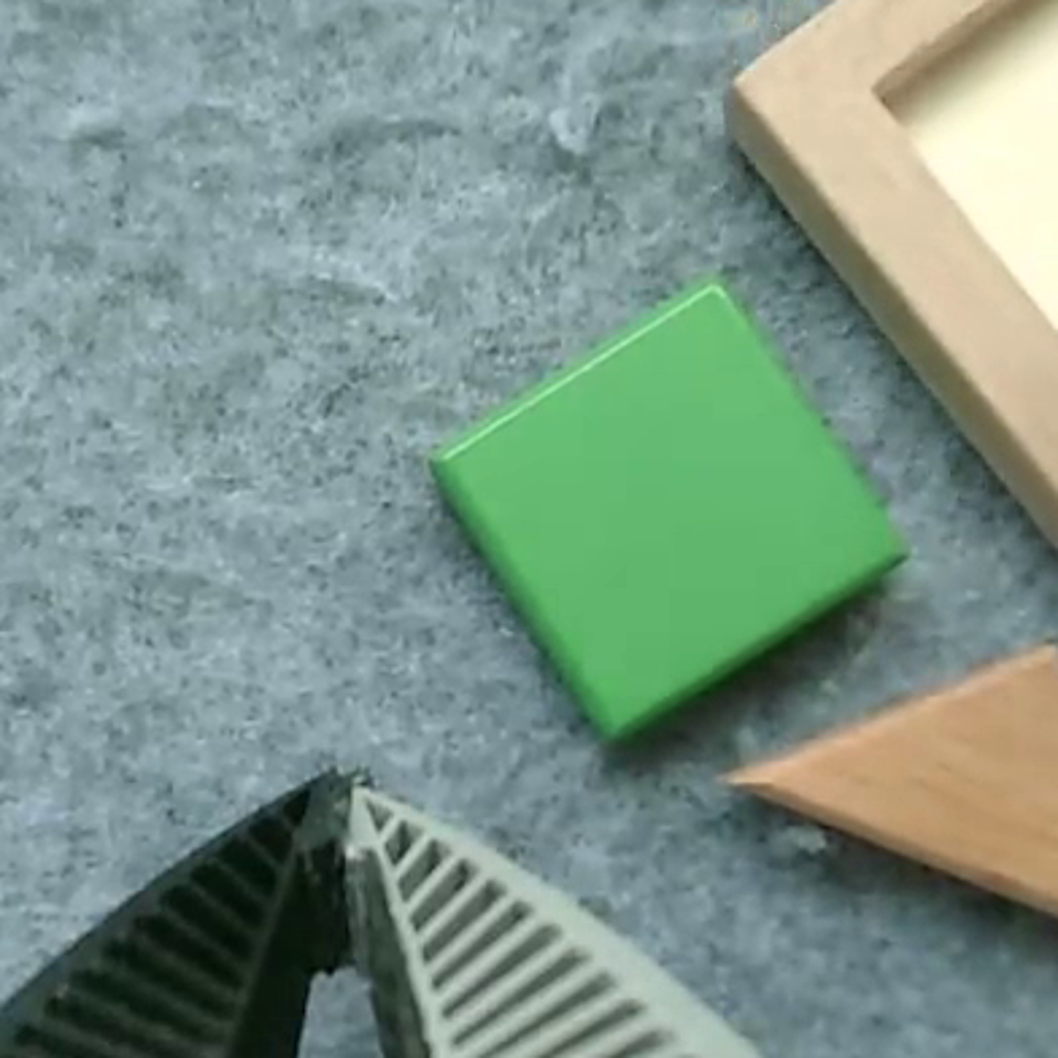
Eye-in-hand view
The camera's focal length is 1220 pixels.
<question>Would the green square at column 667, row 506 go between two walls 0.066 m apart?
A) Yes B) No</question>
<answer>A</answer>
<question>What is the depth value of the green square at column 667, row 506?
A) 0.061 m B) 0.246 m C) 0.122 m</question>
<answer>C</answer>
